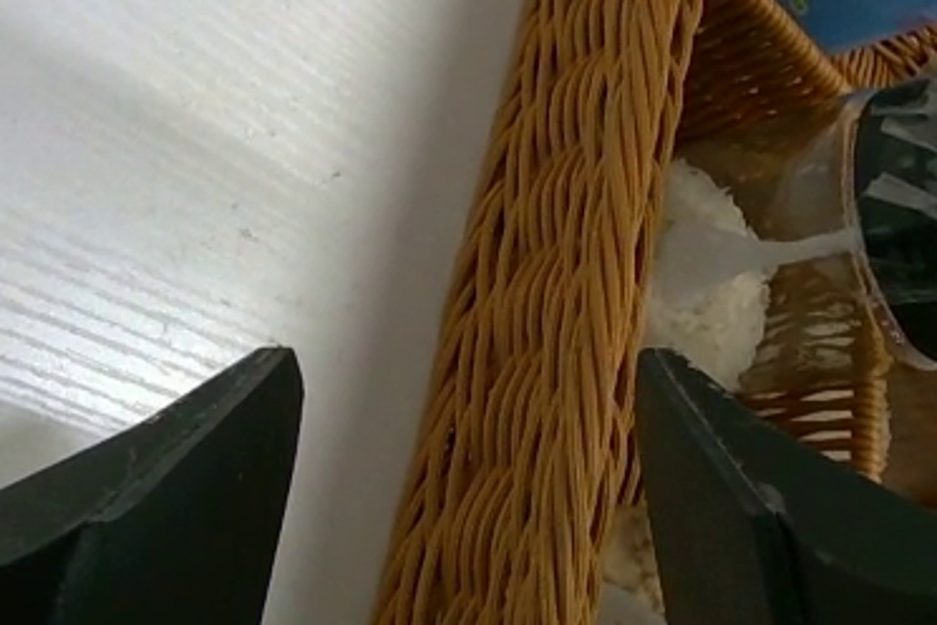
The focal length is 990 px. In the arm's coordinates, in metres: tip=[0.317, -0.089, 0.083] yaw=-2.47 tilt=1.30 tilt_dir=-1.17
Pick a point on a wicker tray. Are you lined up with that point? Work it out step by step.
Wicker tray: at (651, 44)
Spot straight below the gripper: (232, 420)
Error right in the image ≈ 0.058 m
Error up in the image ≈ 0.081 m
Image right, in the arm's axes = (cos(yaw), sin(yaw)) = (cos(-2.47), sin(-2.47)) = (-0.783, -0.622)
Image up, in the arm's axes = (-sin(yaw), cos(yaw)) = (0.622, -0.783)
Move = error right × image right + error up × image up = 0.058 × (-0.783, -0.622) + 0.081 × (0.622, -0.783) = (0.005, -0.099) m
Target = tip + move = (0.317, -0.089) + (0.005, -0.099) = (0.322, -0.188) m
Length of the move = √(0.005² + (-0.099)²) = 0.099 m
Lined up (within 0.02 m)? 0.099 ≥ 0.02, so no
